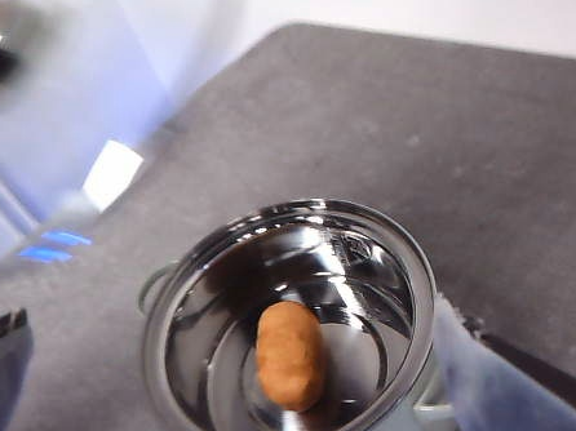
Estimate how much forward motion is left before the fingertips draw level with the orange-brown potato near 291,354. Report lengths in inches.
10.6 inches
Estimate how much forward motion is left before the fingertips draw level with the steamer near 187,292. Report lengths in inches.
13.3 inches
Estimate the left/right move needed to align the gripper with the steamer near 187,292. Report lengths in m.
0.043 metres left
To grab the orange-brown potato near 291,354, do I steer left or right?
Right
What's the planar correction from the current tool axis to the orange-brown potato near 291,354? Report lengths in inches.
1.7 inches right and 7.7 inches down
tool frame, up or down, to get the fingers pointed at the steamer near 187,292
Down
